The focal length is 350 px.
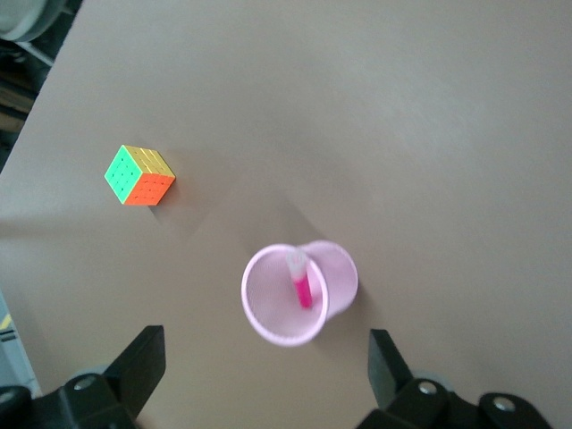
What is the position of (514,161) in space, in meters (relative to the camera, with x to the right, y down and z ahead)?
(0.200, -0.050, 0.304)

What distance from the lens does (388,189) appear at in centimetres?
35.7

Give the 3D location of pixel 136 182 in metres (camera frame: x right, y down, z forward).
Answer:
(-0.203, -0.047, 0.460)

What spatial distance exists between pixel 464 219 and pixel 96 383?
31.7 centimetres

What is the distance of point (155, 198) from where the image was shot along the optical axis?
510mm

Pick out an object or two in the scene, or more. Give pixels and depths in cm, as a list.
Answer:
- pink marker (302,285): 33.9 cm

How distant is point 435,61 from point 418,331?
0.872 feet

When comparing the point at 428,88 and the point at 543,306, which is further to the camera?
the point at 428,88

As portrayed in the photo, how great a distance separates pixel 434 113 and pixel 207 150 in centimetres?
28.8

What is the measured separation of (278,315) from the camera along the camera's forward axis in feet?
1.160

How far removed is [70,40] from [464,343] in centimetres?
77.3

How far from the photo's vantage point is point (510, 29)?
303mm

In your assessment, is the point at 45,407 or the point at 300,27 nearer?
the point at 45,407

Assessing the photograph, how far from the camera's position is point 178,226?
50.2cm

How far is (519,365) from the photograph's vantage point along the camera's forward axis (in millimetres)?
305

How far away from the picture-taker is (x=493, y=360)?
315 mm

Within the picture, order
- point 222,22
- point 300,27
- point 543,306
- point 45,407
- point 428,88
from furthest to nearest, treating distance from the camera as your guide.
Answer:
1. point 222,22
2. point 300,27
3. point 428,88
4. point 543,306
5. point 45,407

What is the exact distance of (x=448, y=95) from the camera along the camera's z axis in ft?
1.078
